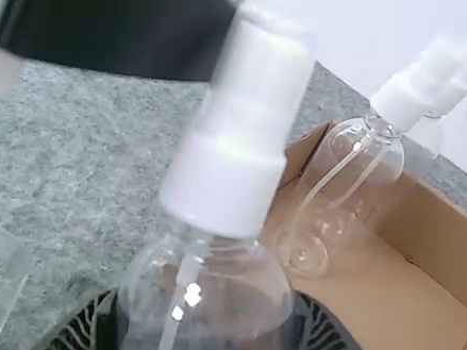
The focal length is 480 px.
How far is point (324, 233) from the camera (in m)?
0.298
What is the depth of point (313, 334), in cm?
11.1
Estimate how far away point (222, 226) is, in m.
0.104
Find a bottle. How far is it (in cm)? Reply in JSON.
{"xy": [351, 175], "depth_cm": 25.2}
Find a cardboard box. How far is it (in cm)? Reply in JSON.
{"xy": [436, 299], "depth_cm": 30.9}
